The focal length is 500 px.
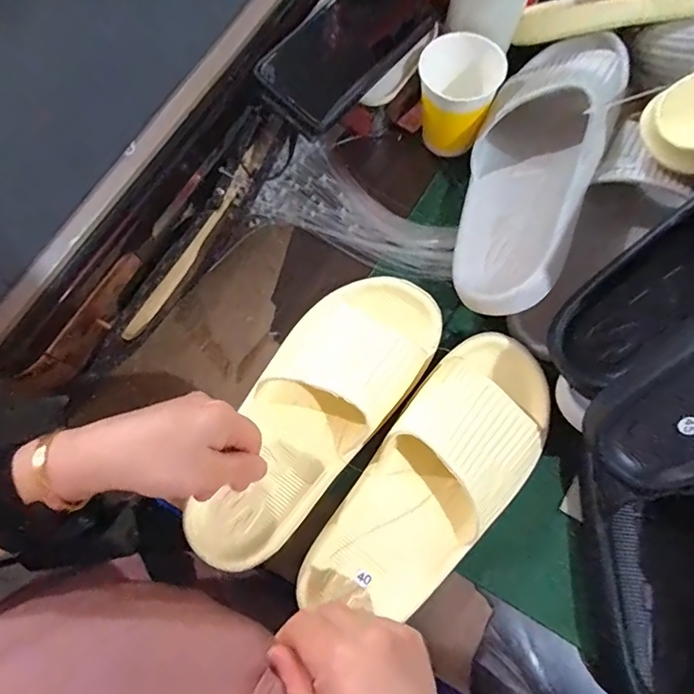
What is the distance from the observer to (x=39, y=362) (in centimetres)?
37.9

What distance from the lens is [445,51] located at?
43.5 cm

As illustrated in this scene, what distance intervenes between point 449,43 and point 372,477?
37.3cm

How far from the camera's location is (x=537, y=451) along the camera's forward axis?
38.7cm

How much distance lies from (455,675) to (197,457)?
254mm

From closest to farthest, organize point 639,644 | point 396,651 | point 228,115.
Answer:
point 396,651, point 639,644, point 228,115

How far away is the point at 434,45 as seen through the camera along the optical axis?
1.412 ft

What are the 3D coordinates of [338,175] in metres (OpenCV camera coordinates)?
(-0.008, -0.162, 0.473)

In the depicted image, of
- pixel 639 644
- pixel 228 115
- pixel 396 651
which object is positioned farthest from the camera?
pixel 228 115

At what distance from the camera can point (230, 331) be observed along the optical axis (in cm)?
44.2

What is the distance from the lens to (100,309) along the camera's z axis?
1.351 ft

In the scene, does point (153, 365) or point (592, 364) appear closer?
point (592, 364)

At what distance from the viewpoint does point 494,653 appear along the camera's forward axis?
14.94 inches

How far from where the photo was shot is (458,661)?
377 millimetres

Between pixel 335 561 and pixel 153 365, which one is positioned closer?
pixel 335 561

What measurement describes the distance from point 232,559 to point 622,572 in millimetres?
290

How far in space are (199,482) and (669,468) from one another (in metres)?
0.312

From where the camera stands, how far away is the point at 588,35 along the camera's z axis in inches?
17.89

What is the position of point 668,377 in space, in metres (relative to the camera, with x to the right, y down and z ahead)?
(0.204, 0.019, 0.319)

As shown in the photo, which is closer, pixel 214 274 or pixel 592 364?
pixel 592 364

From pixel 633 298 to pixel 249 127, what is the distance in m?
0.350

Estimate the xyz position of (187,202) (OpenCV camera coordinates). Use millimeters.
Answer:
(-141, -128, 444)

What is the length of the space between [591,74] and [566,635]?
43.2 cm
